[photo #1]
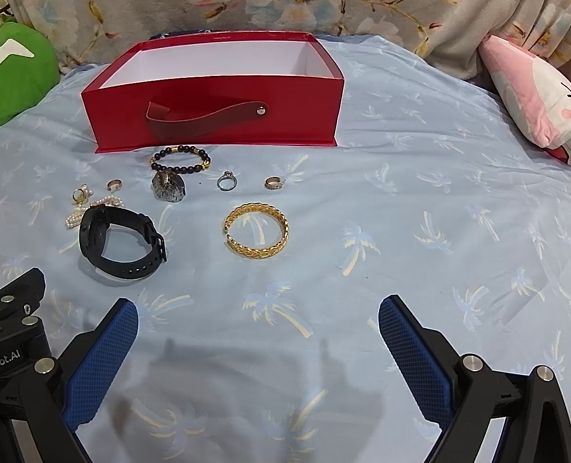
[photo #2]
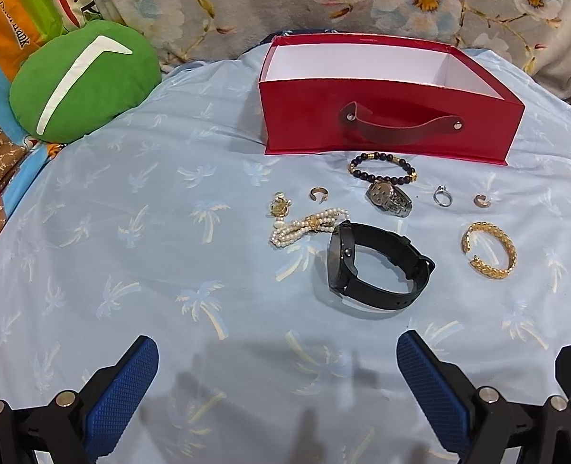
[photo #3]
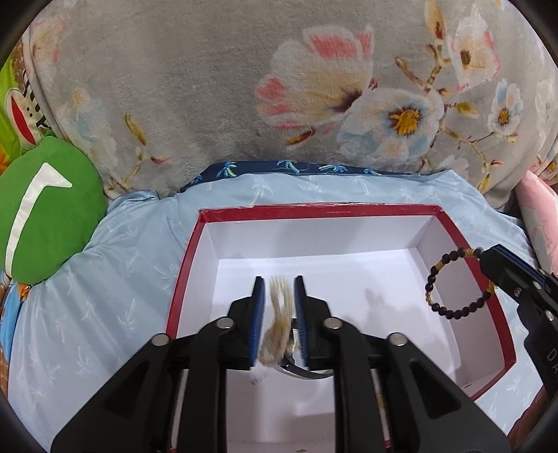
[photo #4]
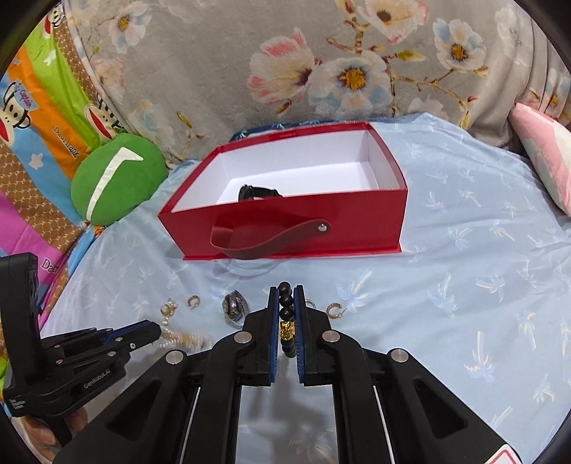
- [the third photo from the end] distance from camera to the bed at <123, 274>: 24.4cm.
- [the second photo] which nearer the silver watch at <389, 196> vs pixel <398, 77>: The silver watch at <389, 196>.
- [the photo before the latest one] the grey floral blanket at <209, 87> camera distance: 25.4cm.
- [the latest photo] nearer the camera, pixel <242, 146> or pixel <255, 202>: Pixel <255, 202>.
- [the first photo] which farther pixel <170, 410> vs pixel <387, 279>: Pixel <387, 279>.
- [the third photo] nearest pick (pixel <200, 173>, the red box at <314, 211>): The red box at <314, 211>.
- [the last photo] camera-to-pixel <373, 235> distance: 24.9cm.
